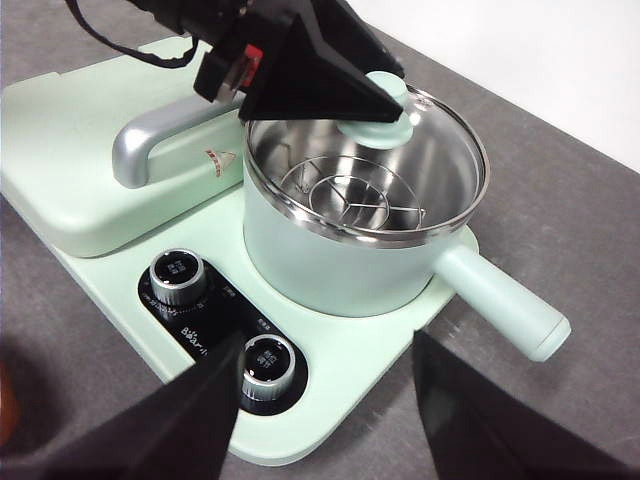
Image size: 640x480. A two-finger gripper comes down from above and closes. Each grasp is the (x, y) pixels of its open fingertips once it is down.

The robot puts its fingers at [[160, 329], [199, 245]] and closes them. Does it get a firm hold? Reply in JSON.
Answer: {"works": false, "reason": "blocked"}

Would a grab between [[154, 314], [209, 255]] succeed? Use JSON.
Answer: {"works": false, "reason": "blocked"}

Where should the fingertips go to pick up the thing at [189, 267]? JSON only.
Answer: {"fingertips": [[176, 331], [183, 242]]}

